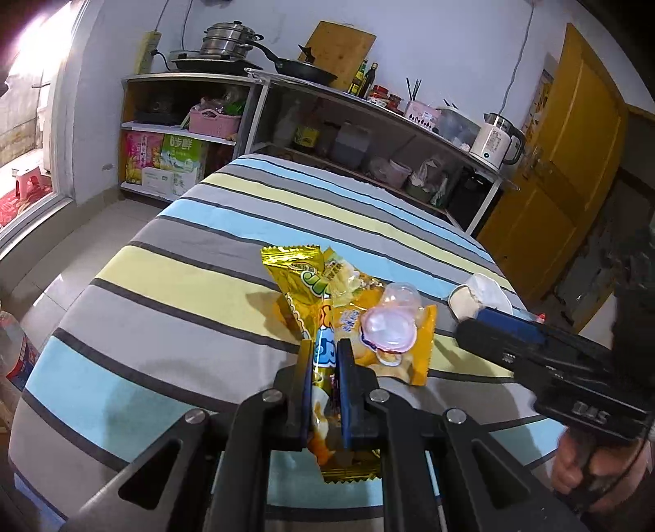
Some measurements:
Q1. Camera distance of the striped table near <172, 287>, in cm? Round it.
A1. About 16 centimetres.

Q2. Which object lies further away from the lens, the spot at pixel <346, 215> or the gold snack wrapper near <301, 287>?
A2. The spot at pixel <346, 215>.

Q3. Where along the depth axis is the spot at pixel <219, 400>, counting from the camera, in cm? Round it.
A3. About 11 centimetres.

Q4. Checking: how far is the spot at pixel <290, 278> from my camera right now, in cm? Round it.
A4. About 13 centimetres.

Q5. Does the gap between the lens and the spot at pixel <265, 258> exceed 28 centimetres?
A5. No.

